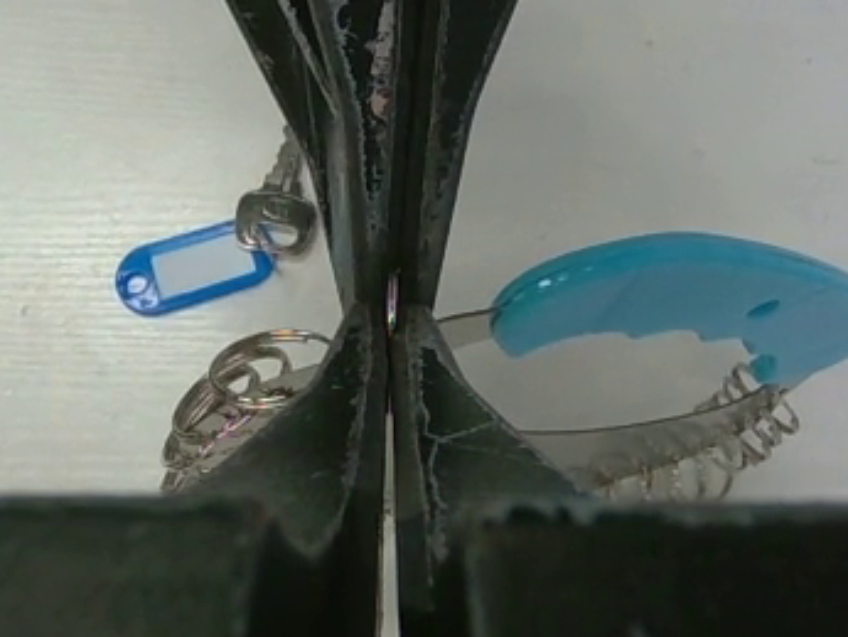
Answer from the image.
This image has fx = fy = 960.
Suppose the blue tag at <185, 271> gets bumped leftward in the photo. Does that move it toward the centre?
no
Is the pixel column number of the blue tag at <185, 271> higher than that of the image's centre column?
no
